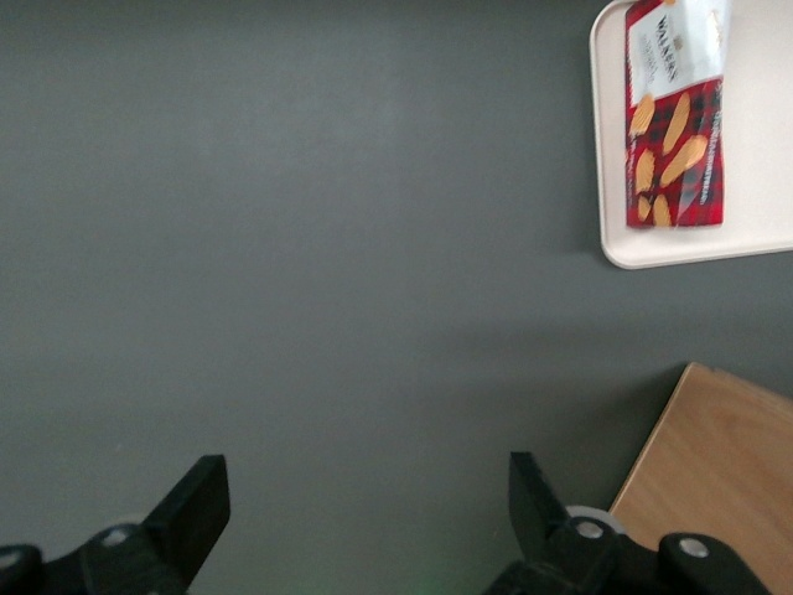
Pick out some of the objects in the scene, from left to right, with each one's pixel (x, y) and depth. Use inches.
1. red shortbread packet: [675, 50], 16.5 in
2. white tray: [757, 130], 19.2 in

